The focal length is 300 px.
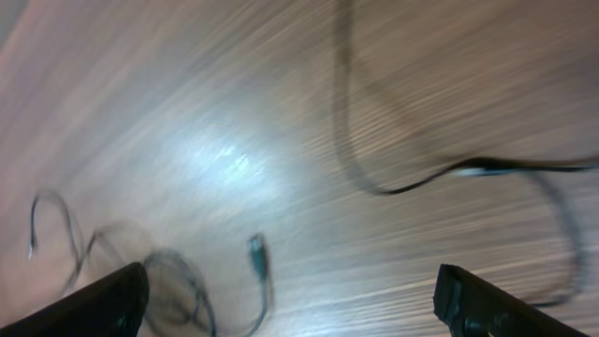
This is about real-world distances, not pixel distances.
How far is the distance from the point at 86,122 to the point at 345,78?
0.368 meters

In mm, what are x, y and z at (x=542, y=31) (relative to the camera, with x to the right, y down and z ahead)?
(161, -89, 197)

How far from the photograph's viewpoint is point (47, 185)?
1.604ft

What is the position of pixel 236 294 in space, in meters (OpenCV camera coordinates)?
(-0.071, 0.150, 0.359)

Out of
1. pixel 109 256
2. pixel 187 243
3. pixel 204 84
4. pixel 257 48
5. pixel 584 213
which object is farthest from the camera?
pixel 109 256

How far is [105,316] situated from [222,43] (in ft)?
0.913

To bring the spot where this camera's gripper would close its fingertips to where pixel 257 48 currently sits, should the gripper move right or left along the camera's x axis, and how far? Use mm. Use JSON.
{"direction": "left", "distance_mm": 36}

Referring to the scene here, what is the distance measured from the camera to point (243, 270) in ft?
1.135

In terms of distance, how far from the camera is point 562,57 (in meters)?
0.195

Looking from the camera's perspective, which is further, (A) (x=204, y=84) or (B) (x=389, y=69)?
(A) (x=204, y=84)

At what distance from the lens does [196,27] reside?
310mm

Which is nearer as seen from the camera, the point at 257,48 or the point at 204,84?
the point at 257,48

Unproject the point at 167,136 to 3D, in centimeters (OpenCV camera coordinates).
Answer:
(-15.2, -3.7, 35.6)

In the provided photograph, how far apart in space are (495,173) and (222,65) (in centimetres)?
26.0

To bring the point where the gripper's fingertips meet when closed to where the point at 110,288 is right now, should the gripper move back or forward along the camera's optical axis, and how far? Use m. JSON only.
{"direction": "back", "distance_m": 0.019}

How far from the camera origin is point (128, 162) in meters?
0.394

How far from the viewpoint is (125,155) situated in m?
0.394

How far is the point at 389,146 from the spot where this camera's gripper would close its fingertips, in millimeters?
183

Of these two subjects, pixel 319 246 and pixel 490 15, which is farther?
pixel 319 246

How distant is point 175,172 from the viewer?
0.361 metres

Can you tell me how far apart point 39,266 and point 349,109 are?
2.096ft

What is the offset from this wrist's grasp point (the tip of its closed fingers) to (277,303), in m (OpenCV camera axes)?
(-0.021, 0.116, 0.240)

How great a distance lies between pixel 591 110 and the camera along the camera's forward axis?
194 millimetres

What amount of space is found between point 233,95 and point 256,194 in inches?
4.06

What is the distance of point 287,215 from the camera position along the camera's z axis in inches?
12.07

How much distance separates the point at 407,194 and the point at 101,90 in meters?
0.391

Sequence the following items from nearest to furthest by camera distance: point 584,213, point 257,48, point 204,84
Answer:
point 584,213 → point 257,48 → point 204,84
